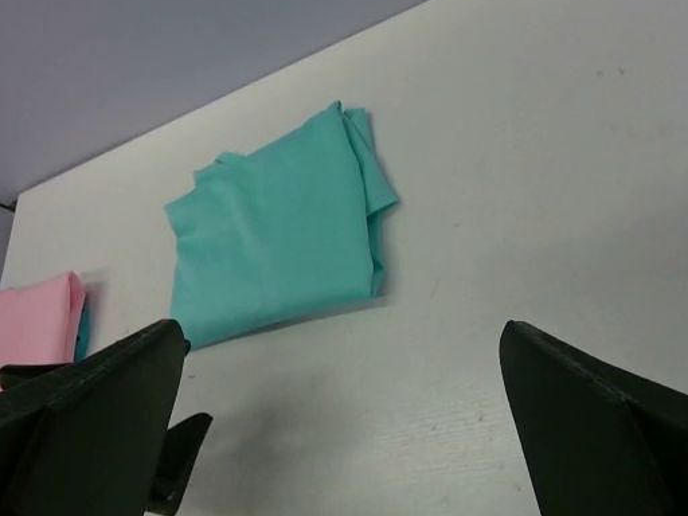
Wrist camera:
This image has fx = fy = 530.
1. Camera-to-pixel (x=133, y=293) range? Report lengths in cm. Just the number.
62.0
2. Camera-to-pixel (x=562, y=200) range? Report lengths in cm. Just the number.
41.0
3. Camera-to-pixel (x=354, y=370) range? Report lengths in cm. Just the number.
44.7
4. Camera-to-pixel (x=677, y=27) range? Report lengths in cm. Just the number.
41.3
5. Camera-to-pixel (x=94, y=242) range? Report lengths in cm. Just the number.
69.3
